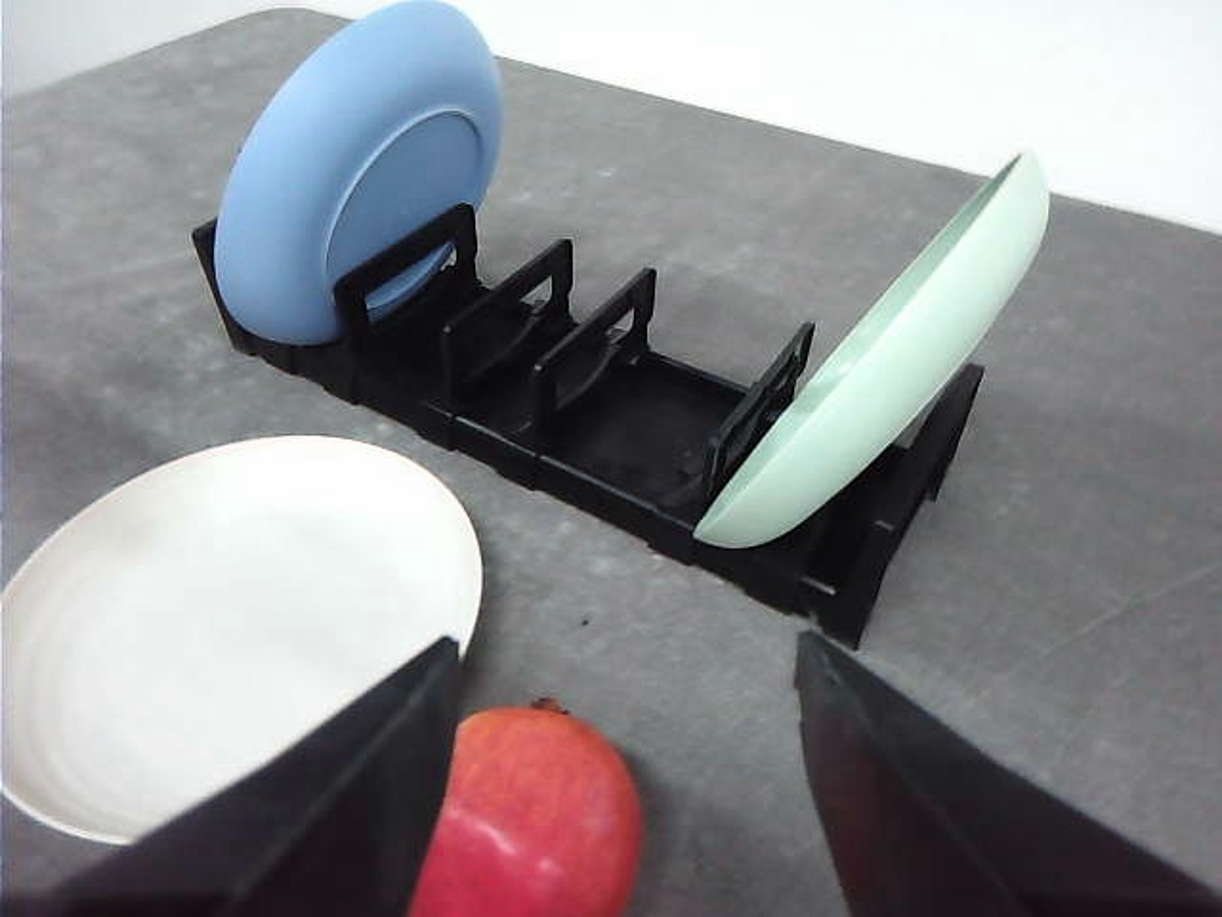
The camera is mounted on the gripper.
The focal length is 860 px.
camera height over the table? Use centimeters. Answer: 32.2 centimetres.
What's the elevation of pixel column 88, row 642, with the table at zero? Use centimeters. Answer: 0.0 centimetres.
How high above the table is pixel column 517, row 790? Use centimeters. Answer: 7.3 centimetres.
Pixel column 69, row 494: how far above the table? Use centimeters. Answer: 0.0 centimetres.
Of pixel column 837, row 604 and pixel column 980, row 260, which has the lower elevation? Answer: Pixel column 837, row 604.
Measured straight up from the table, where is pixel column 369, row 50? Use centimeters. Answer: 18.4 centimetres.
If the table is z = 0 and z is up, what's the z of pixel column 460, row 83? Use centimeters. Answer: 15.7 centimetres.
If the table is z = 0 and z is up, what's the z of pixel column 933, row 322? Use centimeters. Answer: 16.6 centimetres.
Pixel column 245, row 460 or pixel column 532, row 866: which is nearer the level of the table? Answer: Pixel column 245, row 460.
